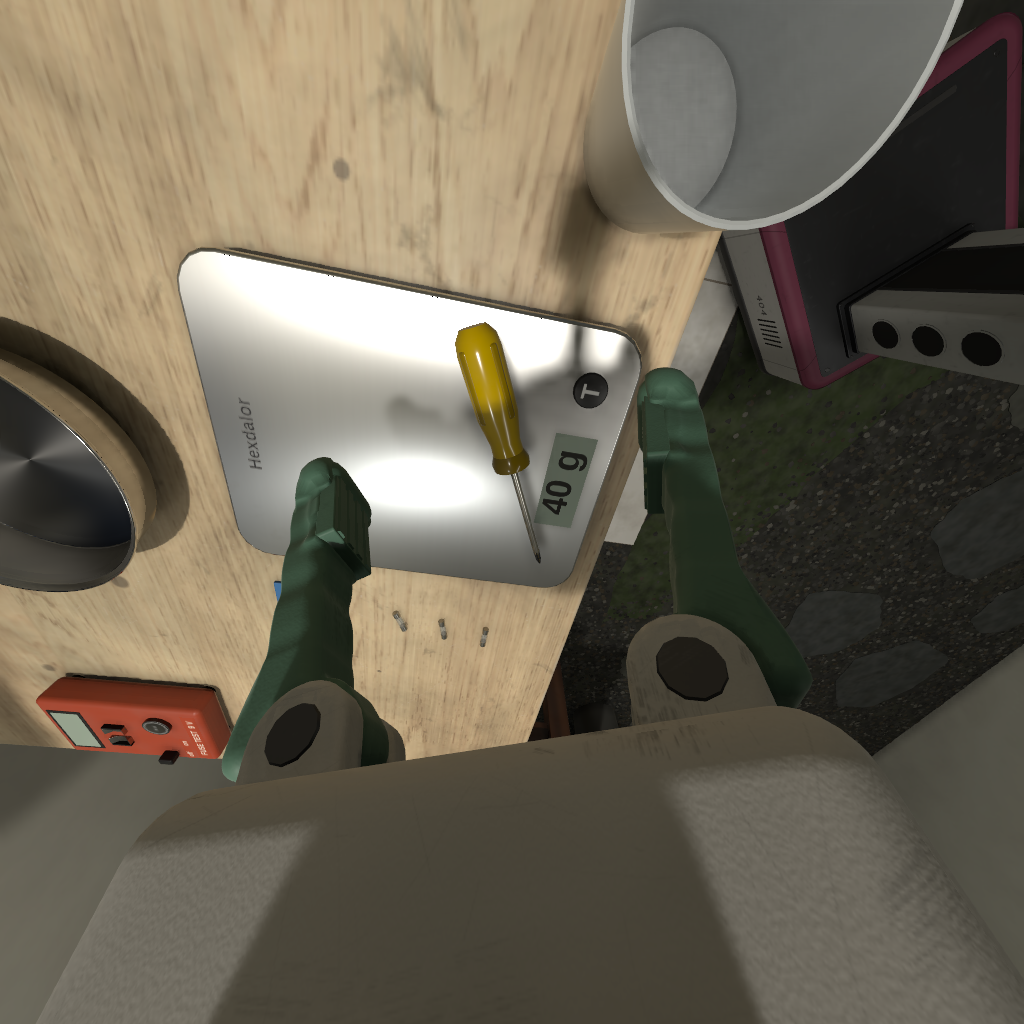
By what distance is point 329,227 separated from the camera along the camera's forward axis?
0.561 ft

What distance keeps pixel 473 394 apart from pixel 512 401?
0.062ft

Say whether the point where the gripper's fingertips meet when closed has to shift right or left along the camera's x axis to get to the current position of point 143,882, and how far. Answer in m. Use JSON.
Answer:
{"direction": "left", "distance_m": 0.033}

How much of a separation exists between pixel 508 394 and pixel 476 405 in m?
0.016

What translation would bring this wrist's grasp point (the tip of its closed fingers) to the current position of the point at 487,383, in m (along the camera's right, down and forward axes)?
(-0.004, -0.036, 0.036)

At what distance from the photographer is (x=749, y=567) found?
139.8 centimetres

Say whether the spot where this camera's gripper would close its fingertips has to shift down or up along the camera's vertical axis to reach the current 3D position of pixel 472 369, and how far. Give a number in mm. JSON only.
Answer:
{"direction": "up", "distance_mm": 41}

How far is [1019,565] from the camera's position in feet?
4.631

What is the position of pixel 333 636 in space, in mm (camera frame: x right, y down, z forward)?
(-42, 29, 88)

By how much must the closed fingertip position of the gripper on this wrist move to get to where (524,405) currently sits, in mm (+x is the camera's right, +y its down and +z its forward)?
(14, -34, 64)

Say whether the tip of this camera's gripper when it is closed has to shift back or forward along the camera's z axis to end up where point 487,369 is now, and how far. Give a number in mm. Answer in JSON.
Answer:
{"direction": "forward", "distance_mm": 33}

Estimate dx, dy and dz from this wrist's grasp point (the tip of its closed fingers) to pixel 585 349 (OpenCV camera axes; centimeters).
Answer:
(4.3, -5.7, 5.0)

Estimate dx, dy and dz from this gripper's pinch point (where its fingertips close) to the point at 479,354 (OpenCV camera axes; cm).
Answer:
(-0.7, -4.6, 3.0)

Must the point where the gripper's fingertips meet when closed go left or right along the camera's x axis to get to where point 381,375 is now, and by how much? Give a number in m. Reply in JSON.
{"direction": "left", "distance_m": 0.058}

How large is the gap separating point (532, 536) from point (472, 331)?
0.384ft

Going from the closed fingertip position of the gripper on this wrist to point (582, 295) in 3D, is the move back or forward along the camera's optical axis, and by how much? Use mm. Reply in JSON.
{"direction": "forward", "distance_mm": 53}

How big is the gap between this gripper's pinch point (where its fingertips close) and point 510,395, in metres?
0.056

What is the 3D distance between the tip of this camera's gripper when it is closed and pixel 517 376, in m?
0.073

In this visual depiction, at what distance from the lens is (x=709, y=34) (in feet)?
0.458

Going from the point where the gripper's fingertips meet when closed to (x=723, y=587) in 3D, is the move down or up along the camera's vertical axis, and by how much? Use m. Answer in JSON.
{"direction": "down", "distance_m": 0.035}
